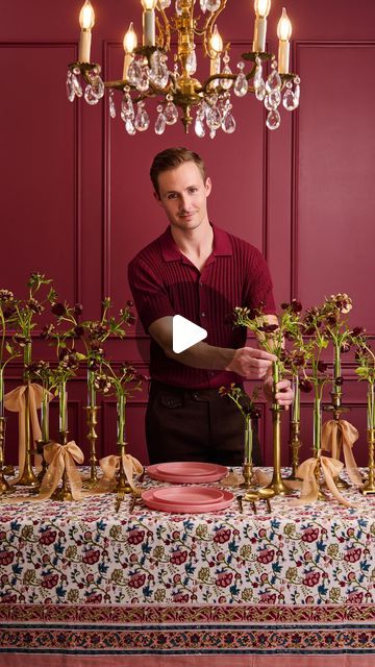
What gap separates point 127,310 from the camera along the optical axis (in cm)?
231

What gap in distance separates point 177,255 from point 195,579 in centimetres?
140

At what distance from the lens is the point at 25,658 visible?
1.82 m

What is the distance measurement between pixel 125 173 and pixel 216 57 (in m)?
1.98

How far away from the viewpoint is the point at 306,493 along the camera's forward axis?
6.84 ft

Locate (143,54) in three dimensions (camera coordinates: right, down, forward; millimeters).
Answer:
(-105, -660, 1918)

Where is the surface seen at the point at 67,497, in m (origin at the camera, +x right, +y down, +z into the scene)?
(-0.31, 0.43, 2.11)

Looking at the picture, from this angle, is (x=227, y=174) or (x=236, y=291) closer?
(x=236, y=291)

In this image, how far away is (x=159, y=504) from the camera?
196 centimetres

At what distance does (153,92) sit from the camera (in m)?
2.20

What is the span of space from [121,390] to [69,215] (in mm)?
2319

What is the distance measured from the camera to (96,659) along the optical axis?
1812 mm

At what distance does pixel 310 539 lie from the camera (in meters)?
1.87

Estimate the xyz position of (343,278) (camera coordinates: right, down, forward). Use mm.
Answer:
(841, -295, 4375)

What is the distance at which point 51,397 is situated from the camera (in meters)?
2.37

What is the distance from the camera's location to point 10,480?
2367 millimetres

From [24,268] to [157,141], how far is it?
0.98 meters

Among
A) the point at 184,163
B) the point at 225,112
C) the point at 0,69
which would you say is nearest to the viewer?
the point at 225,112

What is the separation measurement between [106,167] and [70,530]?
2768 mm

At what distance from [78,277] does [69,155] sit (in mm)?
648

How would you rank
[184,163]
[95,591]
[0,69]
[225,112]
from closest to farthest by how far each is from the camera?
[95,591], [225,112], [184,163], [0,69]

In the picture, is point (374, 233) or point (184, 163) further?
point (374, 233)
